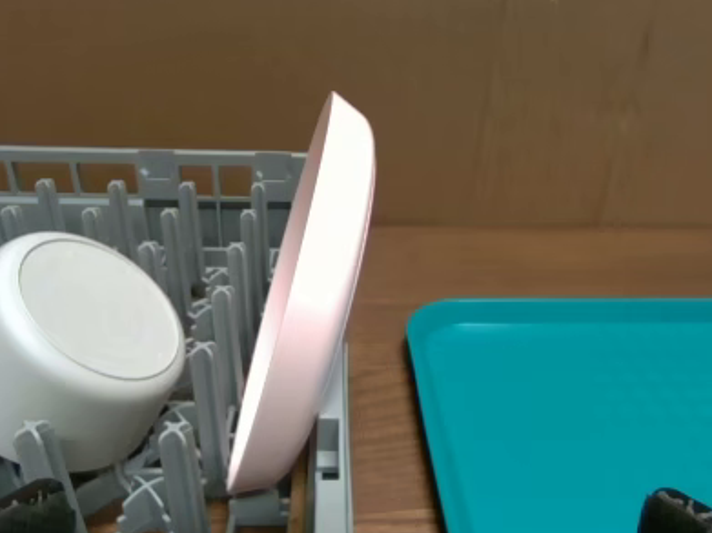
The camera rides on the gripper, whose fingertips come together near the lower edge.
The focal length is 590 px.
Operator: Figure out whether the tray @ (601, 401) lies left or right of the hand.
Robot: right
Operator: From where this photo was taken, how far away is the tray @ (601, 401) in cm? Digits only.
Robot: 38.2
